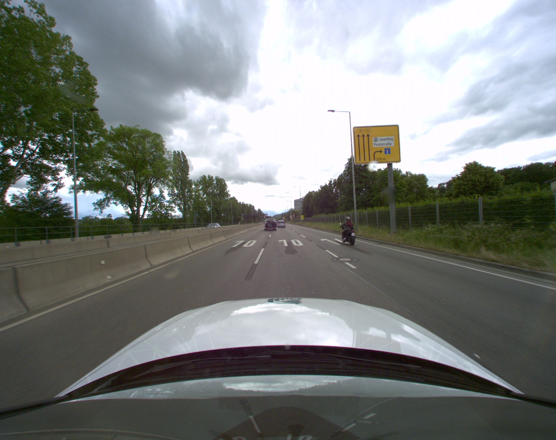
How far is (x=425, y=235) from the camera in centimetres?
1068

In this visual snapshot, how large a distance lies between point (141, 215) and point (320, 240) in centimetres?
3095

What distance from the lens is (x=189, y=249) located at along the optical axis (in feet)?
34.3

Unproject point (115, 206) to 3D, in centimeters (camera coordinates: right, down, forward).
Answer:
(-2161, -158, 2707)

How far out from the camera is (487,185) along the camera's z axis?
35504 millimetres

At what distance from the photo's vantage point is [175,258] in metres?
8.73

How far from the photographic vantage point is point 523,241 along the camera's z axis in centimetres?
687

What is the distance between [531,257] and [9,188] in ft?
98.9

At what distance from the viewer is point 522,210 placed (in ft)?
27.9

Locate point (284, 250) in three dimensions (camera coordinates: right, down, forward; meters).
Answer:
(0.14, 1.60, 10.64)

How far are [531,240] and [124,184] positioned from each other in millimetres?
43353

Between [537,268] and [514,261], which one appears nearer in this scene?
[537,268]

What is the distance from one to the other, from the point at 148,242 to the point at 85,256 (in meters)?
2.82

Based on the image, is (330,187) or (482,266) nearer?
(482,266)

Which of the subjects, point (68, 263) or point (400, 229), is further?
point (400, 229)

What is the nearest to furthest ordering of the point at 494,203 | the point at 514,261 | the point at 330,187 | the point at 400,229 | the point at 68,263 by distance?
the point at 68,263
the point at 514,261
the point at 494,203
the point at 400,229
the point at 330,187

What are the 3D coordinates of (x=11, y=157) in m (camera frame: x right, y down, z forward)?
(-22.08, -4.91, 16.99)

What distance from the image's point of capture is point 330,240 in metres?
14.8

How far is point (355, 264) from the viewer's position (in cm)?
689

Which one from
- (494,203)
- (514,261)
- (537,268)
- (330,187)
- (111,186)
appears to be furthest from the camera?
(330,187)

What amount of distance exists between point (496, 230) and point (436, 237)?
1.95 m

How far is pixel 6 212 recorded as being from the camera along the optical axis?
20.2m

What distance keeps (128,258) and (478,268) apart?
10.3 metres
